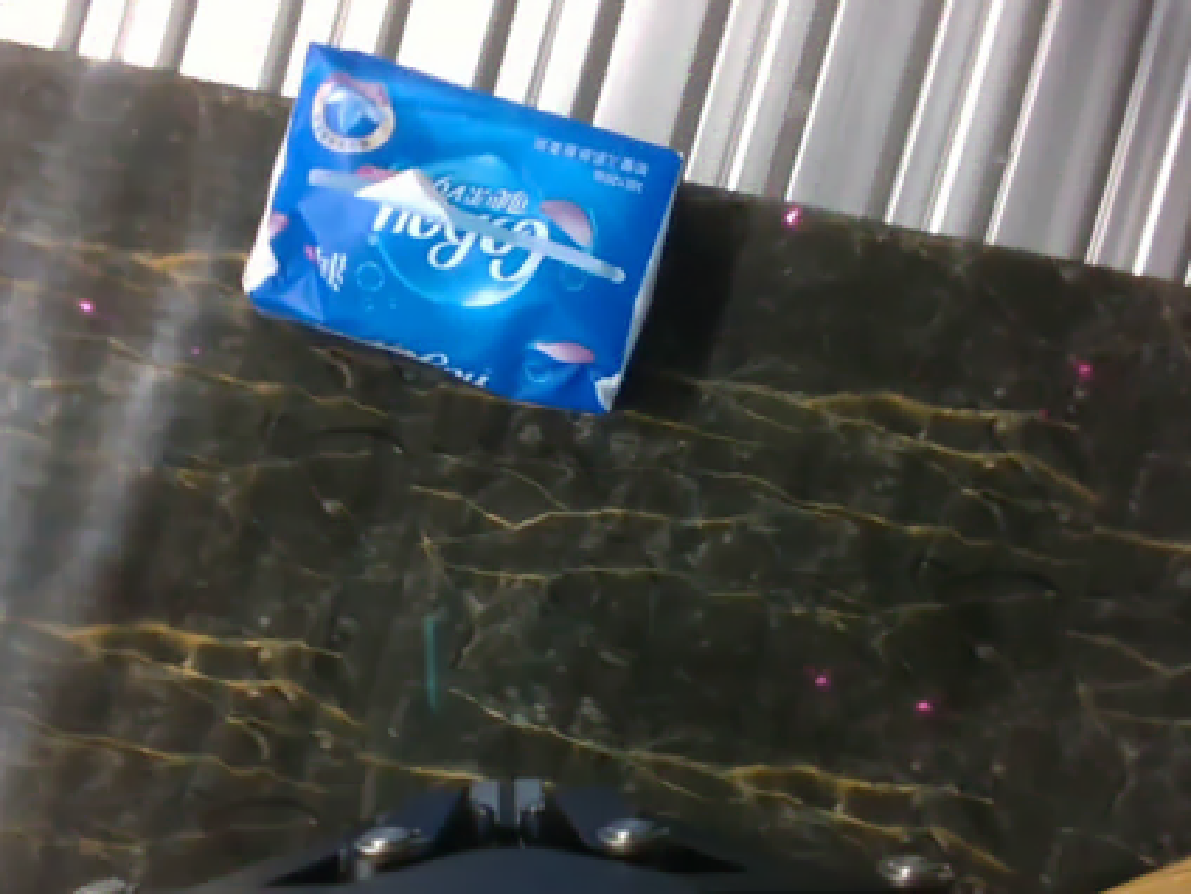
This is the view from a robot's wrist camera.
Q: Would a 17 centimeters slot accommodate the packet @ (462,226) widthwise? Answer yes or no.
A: yes
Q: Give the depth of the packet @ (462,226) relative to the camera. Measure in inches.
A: The packet @ (462,226) has a depth from the camera of 17.1 inches.
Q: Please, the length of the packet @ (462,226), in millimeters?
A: The true length of the packet @ (462,226), not its pixel size, is 138 millimeters.
